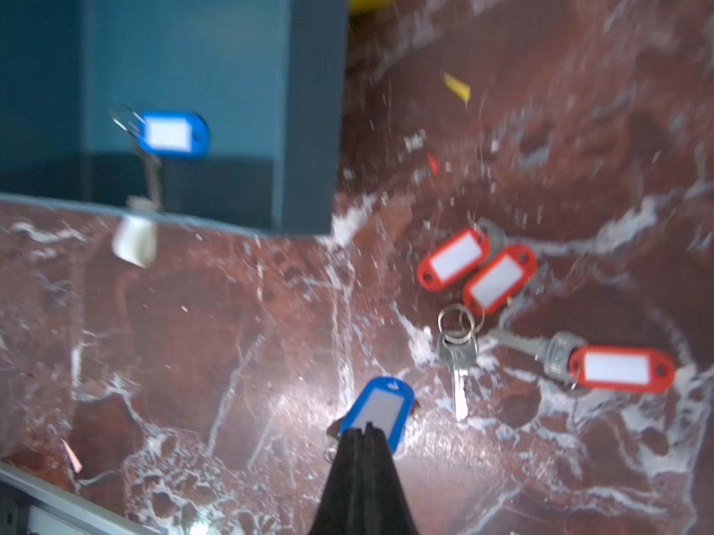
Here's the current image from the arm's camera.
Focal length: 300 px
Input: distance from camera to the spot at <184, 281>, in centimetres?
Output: 26.1
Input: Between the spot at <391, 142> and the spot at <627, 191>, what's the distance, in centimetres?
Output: 14.4
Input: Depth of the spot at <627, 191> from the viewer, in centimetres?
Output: 17.0
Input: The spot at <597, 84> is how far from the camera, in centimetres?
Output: 17.7
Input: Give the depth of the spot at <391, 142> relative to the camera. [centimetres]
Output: 21.3
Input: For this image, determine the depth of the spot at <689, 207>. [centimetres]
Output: 16.2
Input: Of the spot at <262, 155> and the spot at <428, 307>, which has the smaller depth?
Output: spot at <262, 155>
